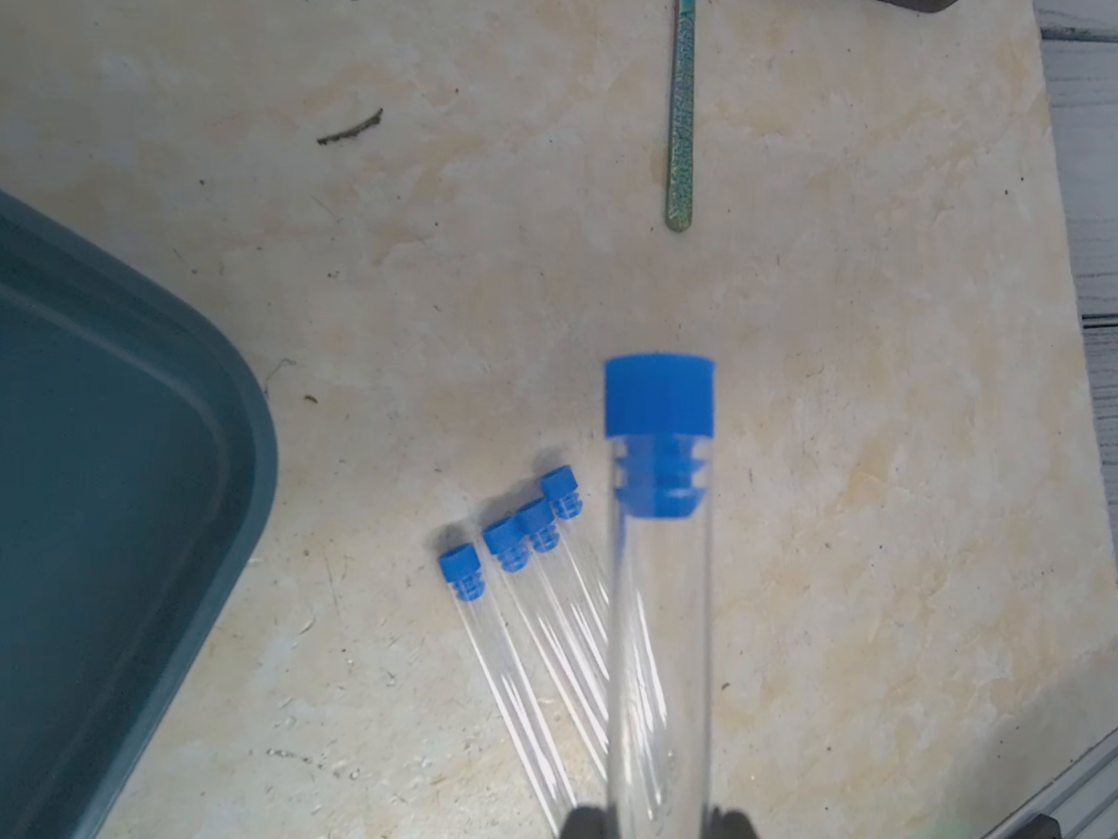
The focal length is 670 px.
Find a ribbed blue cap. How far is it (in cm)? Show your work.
Location: (658, 389)
Endpoints: (605, 395), (714, 395)
Apparent span = 714 − 605 = 109 px
Physical span ≈ 1.3 cm
Depth = focal length × physical span ÷ apparent span = 670 × 1.3 ÷ 109 = 8.0 cm
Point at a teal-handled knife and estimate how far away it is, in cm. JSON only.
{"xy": [685, 182], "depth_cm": 34.4}
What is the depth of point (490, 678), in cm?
28.9
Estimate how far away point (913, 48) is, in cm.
44.0
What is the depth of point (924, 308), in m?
0.437
